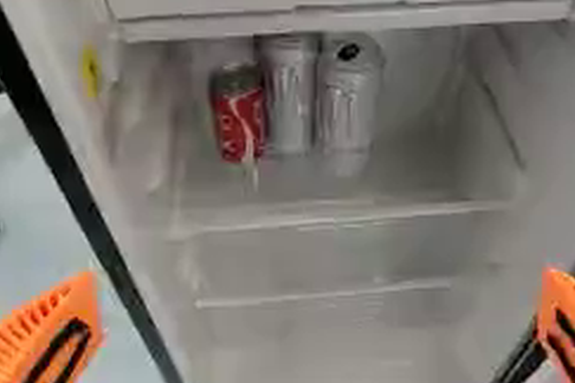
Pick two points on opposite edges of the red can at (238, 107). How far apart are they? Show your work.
Real span ~ 10.0 cm
Endpoints: (235, 69), (243, 161)
Apparent span = sqrt((243 - 235)**2 + (161 - 69)**2) = 92 px
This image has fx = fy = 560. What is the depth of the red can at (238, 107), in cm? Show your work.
Distance = focal length * real span / apparent span = 560 * 10.0 / 92 = 60.9 cm
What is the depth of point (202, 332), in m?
0.79
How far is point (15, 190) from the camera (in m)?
1.11
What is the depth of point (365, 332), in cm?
91.4
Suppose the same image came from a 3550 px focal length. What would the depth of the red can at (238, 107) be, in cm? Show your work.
Distance = focal length * real span / apparent span = 3550 * 10.0 / 92 = 385.9 cm
